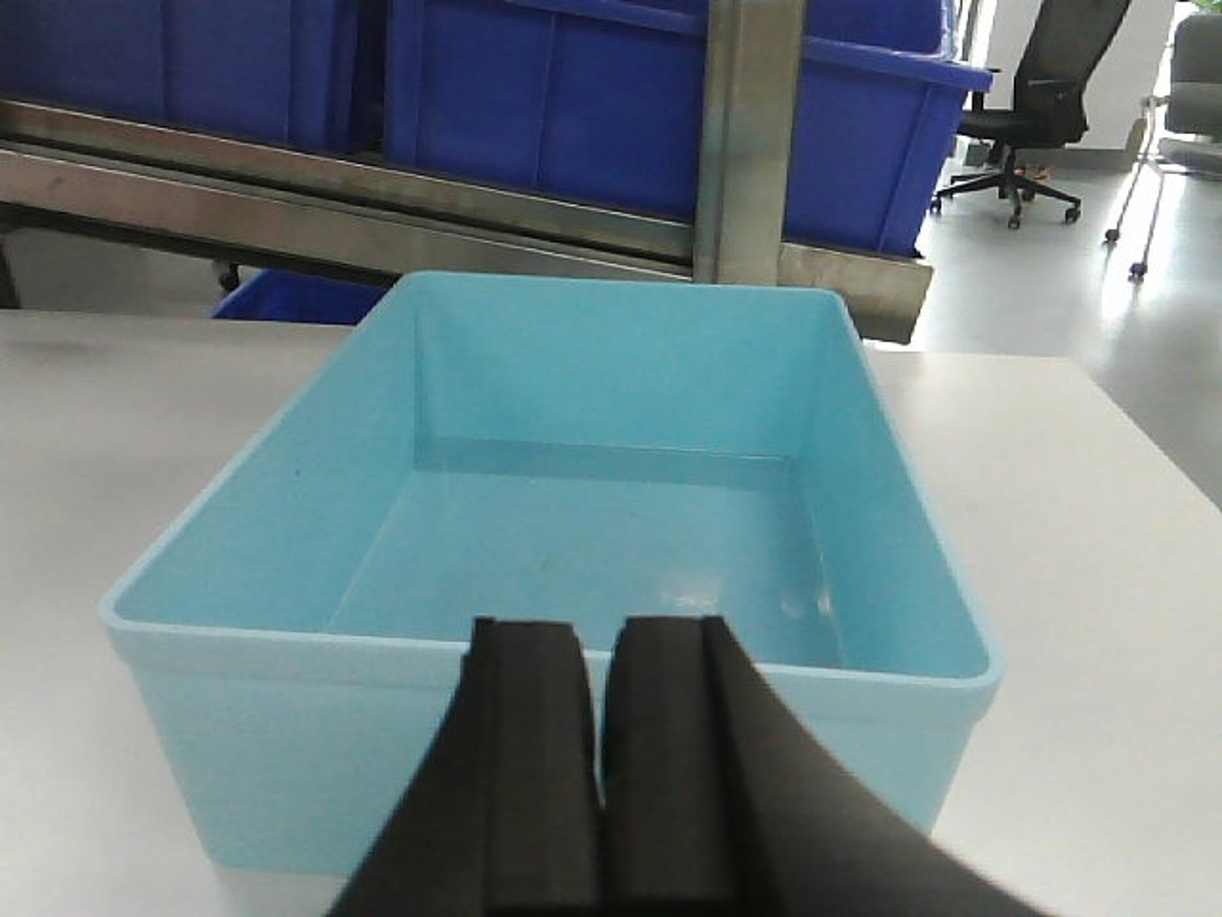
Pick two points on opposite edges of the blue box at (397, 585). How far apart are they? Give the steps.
Real size ≈ 25.2 cm
Endpoints: (104, 622), (931, 519)
Size in the image = √((931 - 104)² + (622 - 519)²) = 833 px
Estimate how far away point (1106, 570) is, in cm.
47.4
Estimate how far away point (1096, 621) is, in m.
0.437
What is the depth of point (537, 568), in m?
0.456
